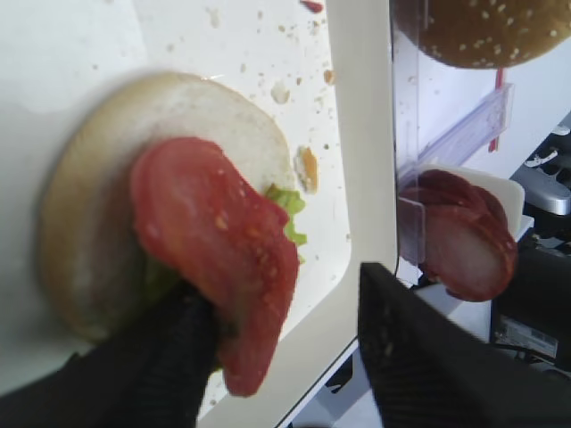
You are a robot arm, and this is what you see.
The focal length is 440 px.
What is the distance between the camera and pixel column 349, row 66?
The depth is 18.2 cm.
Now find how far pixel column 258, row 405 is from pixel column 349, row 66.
Close to 15.4 cm.
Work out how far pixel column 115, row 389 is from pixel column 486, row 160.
roughly 35.5 cm
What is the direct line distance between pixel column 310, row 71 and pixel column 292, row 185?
I'd say 4.7 cm.
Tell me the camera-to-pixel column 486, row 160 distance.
Maybe 35.9 cm.
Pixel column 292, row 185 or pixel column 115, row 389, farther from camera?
It's pixel column 292, row 185.
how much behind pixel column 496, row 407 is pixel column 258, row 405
It's 14.4 cm farther away.
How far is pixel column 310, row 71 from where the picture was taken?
The depth is 17.6 cm.
